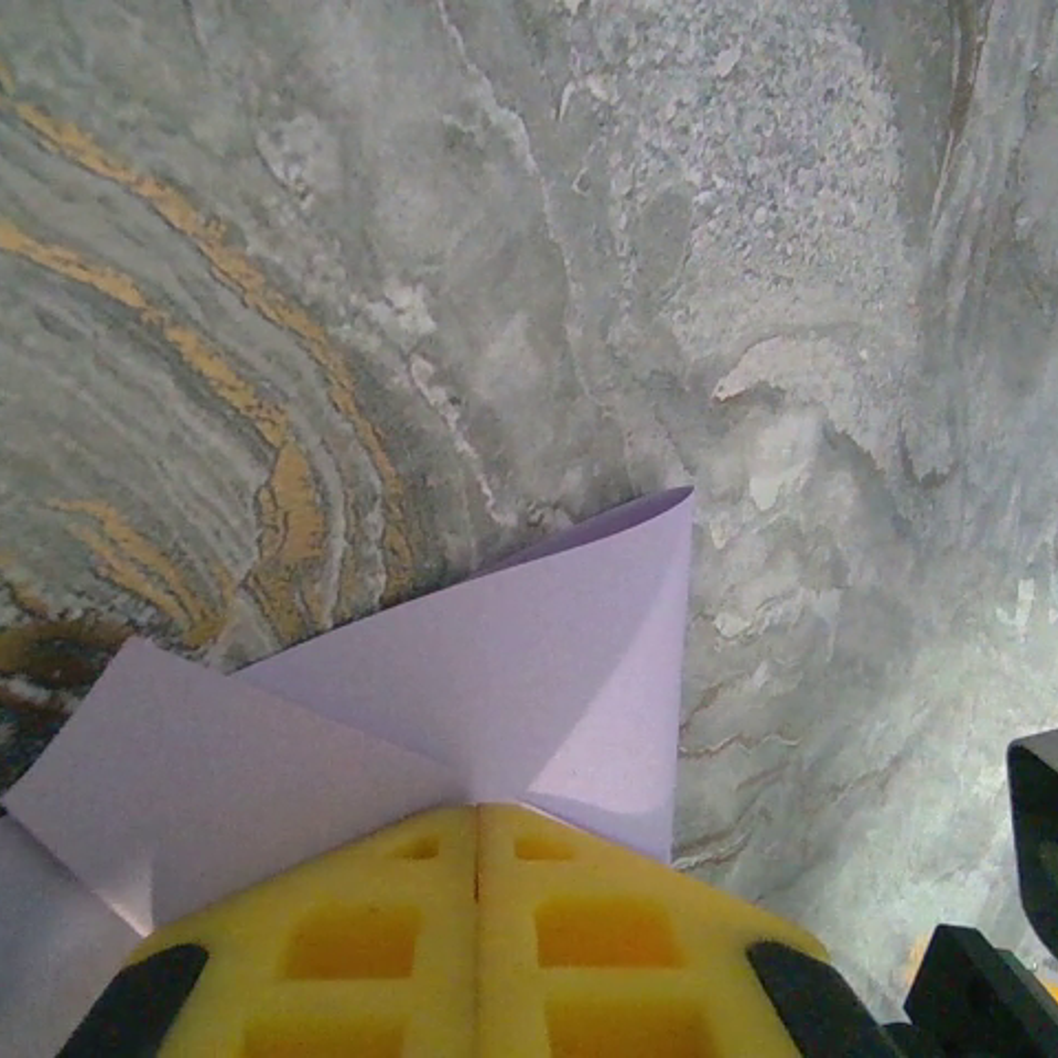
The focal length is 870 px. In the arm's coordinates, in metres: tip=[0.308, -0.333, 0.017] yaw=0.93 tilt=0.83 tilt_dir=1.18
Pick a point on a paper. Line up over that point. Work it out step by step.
Paper: pixel (527, 682)
Spot straight below the gripper: (452, 845)
Error right in the image ~ 0.008 m
Error up in the image ~ 0.019 m
Image right, in the arm's axes = (cos(yaw), sin(yaw)) = (cos(0.93), sin(0.93)) = (0.598, 0.802)
Image up, in the arm's axes = (-sin(yaw), cos(yaw)) = (-0.802, 0.598)
Move = error right * image right + error up * image up = 0.008 * (0.598, 0.802) + 0.019 * (-0.802, 0.598) = (-0.010, 0.018) m
Target = tip + move = (0.308, -0.333) + (-0.010, 0.018) = (0.298, -0.315) m
Distance to move = sqrt((-0.010)**2 + 0.018**2) = 0.021 m
Lined up before the move (within 0.02 m)? 0.021 >= 0.02, so no
